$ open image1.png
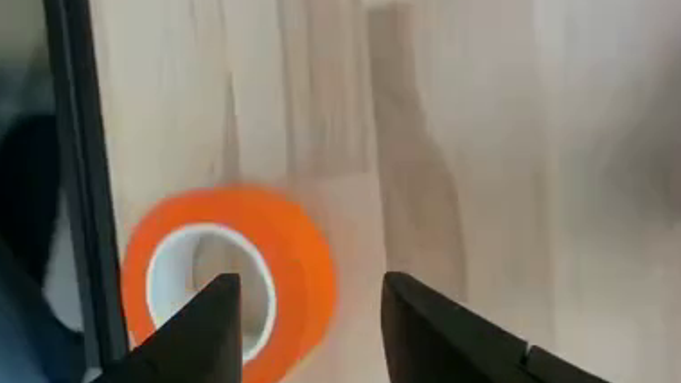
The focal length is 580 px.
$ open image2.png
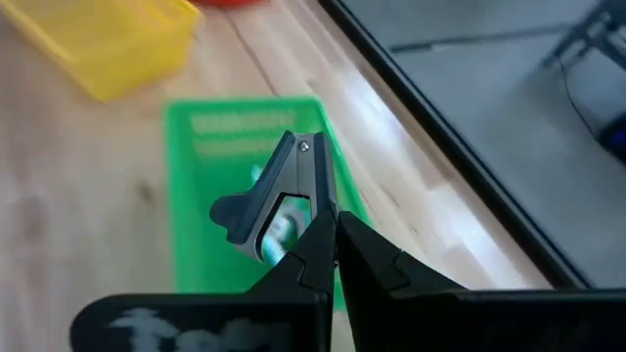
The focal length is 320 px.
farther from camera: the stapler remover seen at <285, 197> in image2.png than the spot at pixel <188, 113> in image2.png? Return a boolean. False
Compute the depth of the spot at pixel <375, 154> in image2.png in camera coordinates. ~0.309 m
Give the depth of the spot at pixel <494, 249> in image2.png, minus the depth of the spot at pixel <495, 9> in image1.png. 0.125 m
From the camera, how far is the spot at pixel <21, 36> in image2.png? ~0.278 m
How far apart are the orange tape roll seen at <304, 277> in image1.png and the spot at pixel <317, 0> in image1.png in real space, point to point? ~0.079 m
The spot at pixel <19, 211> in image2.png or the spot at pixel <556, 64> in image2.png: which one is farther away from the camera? The spot at pixel <556, 64> in image2.png
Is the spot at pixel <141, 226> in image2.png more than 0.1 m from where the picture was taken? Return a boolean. True
